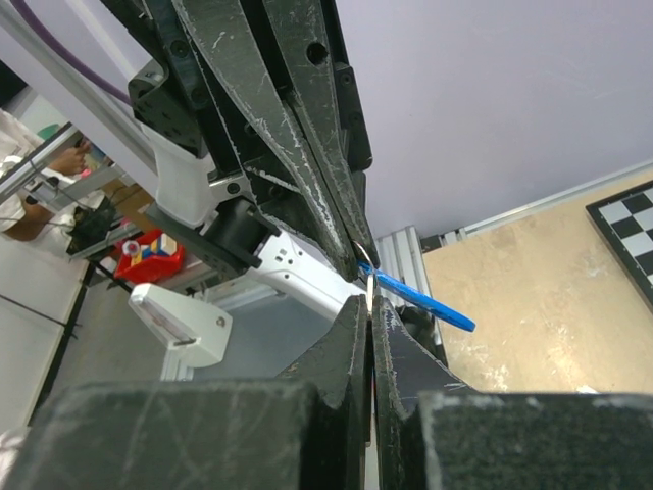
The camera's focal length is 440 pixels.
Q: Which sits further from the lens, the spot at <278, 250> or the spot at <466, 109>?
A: spot at <466, 109>
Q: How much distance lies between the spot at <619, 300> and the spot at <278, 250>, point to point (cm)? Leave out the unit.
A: 48.5
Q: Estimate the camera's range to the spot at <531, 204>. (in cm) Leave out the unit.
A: 80.0
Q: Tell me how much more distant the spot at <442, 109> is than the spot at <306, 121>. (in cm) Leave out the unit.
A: 53.2
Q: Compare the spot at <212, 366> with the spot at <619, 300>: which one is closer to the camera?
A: spot at <619, 300>
